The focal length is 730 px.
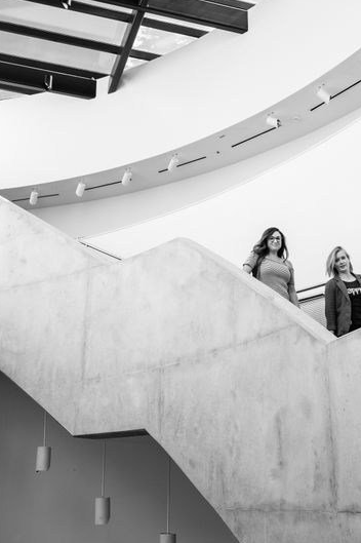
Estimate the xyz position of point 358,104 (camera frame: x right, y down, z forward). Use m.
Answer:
(3.17, -2.97, 12.77)

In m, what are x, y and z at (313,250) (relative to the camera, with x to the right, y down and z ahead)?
(2.07, -0.32, 11.36)

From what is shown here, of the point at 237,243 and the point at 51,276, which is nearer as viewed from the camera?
the point at 51,276

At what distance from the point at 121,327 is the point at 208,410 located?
158cm

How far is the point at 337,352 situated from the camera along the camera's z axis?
16.9 feet

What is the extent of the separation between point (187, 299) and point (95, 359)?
143cm

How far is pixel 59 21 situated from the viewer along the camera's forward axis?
14279 millimetres

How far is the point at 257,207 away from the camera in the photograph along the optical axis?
12.4 meters

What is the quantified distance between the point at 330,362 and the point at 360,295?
2244mm

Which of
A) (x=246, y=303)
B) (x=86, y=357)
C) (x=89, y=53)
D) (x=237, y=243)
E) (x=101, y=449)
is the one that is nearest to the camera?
(x=246, y=303)

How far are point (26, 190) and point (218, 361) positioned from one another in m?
11.2

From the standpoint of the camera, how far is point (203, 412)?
6.45 metres

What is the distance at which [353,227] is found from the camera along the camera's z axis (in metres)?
10.4

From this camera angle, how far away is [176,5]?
13254 mm

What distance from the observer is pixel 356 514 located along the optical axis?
485 centimetres

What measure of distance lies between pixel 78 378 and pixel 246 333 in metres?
2.46

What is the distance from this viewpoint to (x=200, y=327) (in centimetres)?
668

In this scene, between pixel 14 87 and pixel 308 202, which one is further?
pixel 14 87

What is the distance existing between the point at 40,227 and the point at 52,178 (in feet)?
24.4

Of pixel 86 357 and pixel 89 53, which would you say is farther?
pixel 89 53

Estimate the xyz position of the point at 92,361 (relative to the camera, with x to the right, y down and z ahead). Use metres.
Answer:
(-0.91, 0.94, 7.79)

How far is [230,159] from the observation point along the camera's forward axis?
1536 centimetres

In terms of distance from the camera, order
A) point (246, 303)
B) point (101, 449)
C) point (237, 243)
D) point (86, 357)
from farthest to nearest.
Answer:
point (237, 243), point (101, 449), point (86, 357), point (246, 303)
